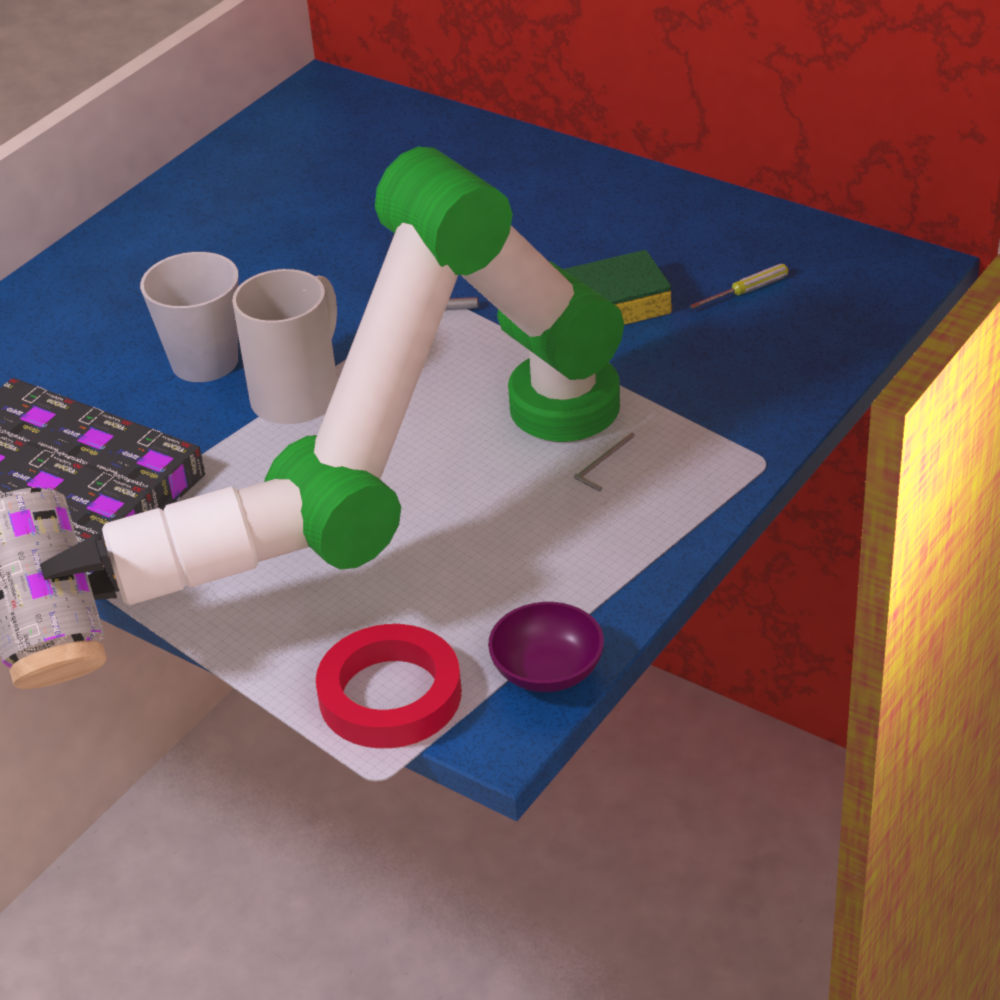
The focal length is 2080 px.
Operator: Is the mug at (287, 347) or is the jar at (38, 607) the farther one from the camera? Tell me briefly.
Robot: The mug is more distant.
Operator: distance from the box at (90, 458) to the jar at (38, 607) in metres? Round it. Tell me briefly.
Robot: Straight line: 0.3 m.
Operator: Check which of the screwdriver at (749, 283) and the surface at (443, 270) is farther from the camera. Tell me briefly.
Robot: The screwdriver at (749, 283), by depth.
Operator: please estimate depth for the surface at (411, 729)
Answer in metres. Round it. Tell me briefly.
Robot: Approximately 1.6 m.
